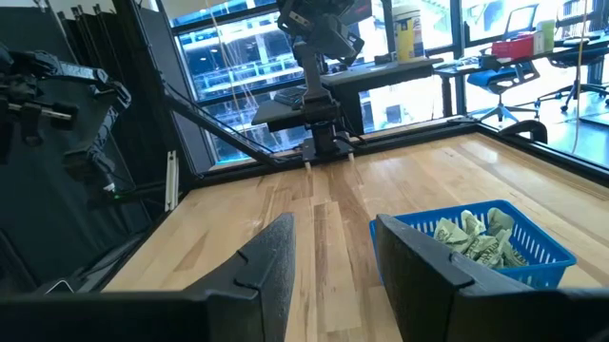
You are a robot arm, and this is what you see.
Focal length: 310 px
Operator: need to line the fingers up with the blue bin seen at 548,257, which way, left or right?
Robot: Right
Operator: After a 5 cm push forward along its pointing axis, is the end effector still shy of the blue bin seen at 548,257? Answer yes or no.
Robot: Yes
